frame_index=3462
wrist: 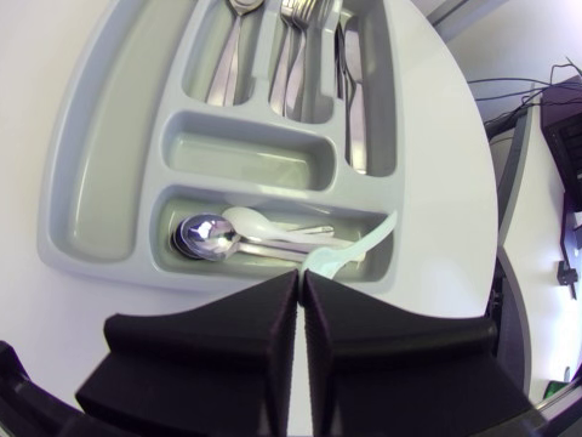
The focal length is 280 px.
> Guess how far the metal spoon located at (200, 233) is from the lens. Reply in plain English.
It's about 19.0 centimeters away.
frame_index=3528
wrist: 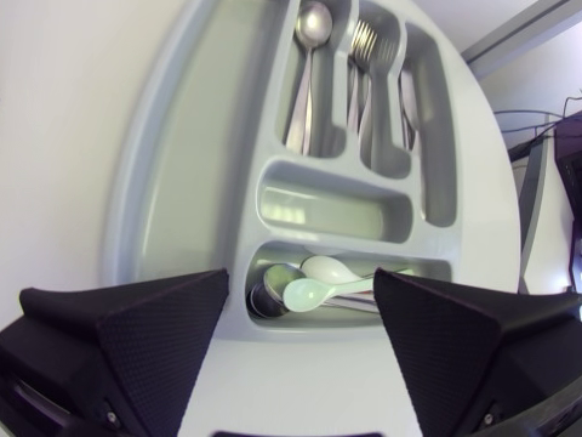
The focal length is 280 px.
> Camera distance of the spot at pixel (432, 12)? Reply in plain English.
Around 49.0 centimeters.
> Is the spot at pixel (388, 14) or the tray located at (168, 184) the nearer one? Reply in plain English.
That's the tray located at (168, 184).
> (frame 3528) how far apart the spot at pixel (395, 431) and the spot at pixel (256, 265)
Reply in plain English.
roughly 24.5 centimeters
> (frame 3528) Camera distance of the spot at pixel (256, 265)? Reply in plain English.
Depth: 19.7 centimeters.
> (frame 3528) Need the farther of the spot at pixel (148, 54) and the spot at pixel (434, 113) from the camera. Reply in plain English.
The farther one is the spot at pixel (434, 113).
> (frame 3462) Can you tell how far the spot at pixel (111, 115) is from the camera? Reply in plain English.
The camera is 18.5 centimeters from the spot at pixel (111, 115).
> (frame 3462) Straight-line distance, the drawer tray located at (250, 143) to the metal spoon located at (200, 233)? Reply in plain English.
approx 7.9 centimeters
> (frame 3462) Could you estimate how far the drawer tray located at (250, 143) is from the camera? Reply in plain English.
20.8 centimeters, roughly.
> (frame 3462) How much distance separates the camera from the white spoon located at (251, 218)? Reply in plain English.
21.1 centimeters.
